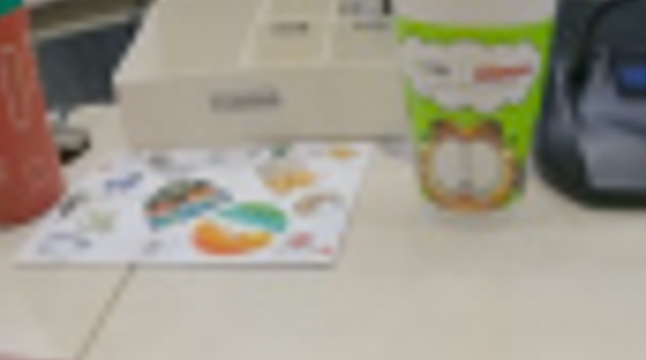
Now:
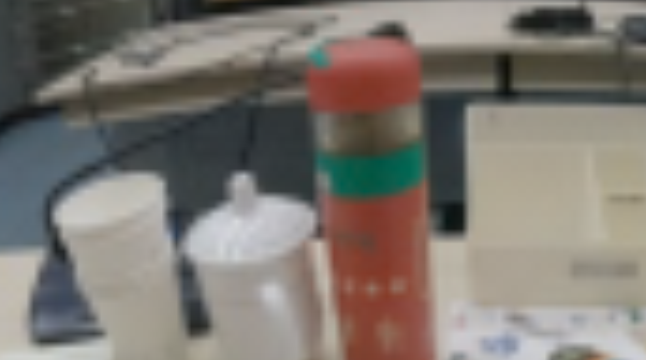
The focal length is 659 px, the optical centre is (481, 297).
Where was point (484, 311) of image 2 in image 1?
[133, 155]
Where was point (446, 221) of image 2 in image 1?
hidden
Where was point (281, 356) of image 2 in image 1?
out of view
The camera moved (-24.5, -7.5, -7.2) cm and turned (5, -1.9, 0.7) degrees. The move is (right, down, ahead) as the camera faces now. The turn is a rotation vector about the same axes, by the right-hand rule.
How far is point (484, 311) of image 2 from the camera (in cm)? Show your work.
In image 1: (133, 155)
Lens distortion: too large to triangulate
Estimated depth ~ 52.2 cm
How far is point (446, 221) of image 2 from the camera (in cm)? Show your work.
In image 1: hidden, so can't triangulate
Estimated depth ~ 205.1 cm
